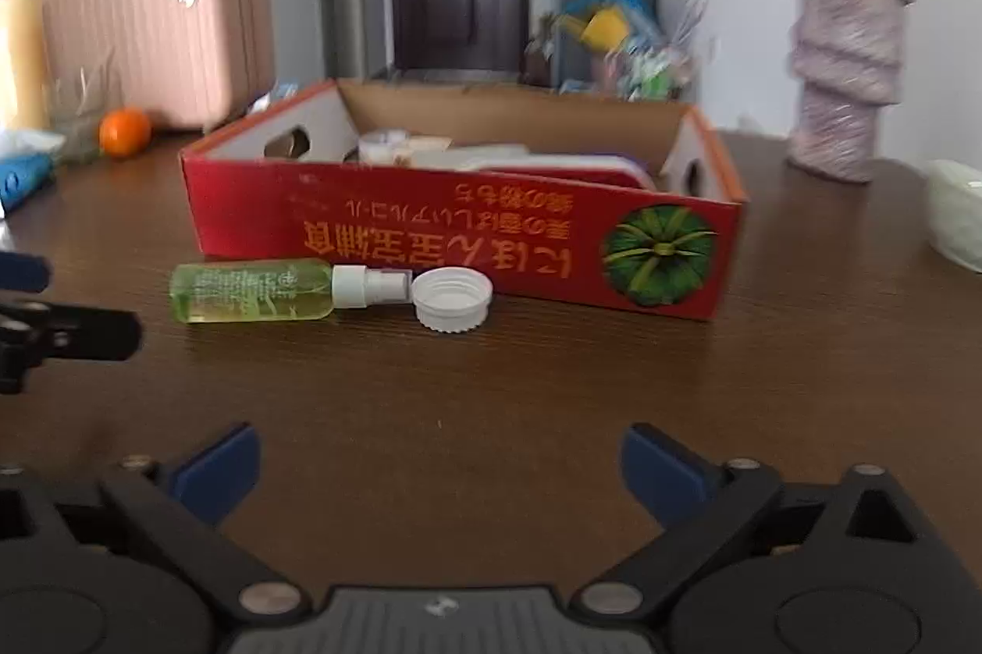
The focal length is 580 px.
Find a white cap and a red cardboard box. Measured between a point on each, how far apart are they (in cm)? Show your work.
White cap: at (452, 296), depth ≈ 28.5 cm
Red cardboard box: at (270, 187), depth ≈ 31.7 cm
Difference across the image ≈ 11.9 cm
Depth difference = 31.7 - 28.5 = 3.2 cm
Distance = √(difference across the image² + depth difference²) = √(11.9² + 3.2²) = 12.3 cm
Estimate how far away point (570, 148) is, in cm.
47.8
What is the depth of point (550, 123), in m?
0.472
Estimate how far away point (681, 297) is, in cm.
28.4
